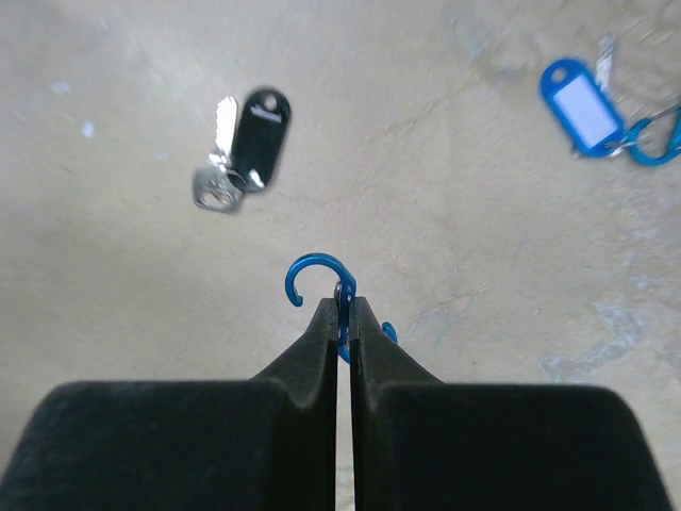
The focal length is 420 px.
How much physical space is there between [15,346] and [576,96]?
31.1 centimetres

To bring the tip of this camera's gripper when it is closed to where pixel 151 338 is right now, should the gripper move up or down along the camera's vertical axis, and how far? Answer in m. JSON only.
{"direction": "down", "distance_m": 0.025}

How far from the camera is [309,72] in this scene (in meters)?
0.191

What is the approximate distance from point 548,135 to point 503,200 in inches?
1.40

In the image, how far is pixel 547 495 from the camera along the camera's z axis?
29 millimetres

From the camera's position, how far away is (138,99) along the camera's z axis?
196 mm

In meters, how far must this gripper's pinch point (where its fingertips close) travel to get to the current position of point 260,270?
0.076

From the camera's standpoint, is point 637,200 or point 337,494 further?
point 337,494

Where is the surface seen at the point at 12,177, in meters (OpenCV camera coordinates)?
(-0.167, -0.042, 0.206)

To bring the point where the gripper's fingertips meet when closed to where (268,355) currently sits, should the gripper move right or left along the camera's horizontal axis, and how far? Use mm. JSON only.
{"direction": "left", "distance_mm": 40}

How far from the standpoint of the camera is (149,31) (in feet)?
0.624

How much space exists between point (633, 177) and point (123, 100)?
244 mm

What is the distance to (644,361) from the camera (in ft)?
0.699

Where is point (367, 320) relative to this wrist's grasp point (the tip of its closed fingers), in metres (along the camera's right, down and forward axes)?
(0.007, 0.001, -0.032)

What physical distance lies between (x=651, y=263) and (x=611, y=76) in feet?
0.300

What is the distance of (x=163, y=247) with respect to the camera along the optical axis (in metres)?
0.210

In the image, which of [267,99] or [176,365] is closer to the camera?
[267,99]

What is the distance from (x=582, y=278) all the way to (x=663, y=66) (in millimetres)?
101

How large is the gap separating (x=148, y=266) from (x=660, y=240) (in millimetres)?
254

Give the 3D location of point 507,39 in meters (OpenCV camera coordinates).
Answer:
(0.071, -0.099, 0.185)

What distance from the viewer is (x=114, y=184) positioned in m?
0.205

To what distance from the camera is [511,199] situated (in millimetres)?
199

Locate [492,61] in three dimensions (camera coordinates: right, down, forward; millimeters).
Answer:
(65, -90, 187)

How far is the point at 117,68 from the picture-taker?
194mm

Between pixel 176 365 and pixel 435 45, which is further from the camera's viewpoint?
pixel 176 365
